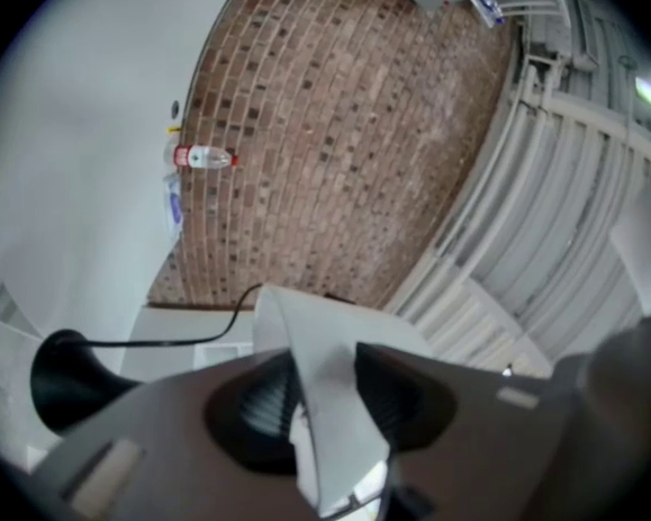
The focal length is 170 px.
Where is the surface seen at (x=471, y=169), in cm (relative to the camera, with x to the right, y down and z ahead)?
(119.5, -75.4, 102.4)

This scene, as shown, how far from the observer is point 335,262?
1.154 metres

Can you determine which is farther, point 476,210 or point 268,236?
point 476,210

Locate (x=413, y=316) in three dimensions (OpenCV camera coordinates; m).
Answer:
(0.882, 0.568, 1.538)

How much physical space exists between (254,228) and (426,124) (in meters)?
1.132

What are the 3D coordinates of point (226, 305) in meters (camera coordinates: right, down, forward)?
(-0.691, 0.313, 1.063)

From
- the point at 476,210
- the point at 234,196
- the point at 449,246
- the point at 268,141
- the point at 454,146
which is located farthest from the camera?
the point at 449,246

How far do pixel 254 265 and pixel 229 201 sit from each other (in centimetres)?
39.0

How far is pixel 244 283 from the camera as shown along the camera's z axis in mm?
1004

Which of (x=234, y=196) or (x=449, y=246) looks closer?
(x=234, y=196)

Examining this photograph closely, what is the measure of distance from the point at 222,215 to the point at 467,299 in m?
2.019

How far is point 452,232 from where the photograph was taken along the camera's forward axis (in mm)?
1164

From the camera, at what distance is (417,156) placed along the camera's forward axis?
84.5cm

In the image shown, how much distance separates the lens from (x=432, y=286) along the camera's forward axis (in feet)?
4.359

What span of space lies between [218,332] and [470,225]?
1.881m

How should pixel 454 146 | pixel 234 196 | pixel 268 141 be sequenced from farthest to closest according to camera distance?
pixel 454 146
pixel 234 196
pixel 268 141

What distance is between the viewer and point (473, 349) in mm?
1158

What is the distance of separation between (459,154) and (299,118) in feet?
3.716

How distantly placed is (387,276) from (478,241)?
0.815 m

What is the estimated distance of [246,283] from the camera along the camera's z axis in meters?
1.008

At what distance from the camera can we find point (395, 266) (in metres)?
1.417

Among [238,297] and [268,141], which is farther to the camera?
[238,297]

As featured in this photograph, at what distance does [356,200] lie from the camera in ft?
3.000
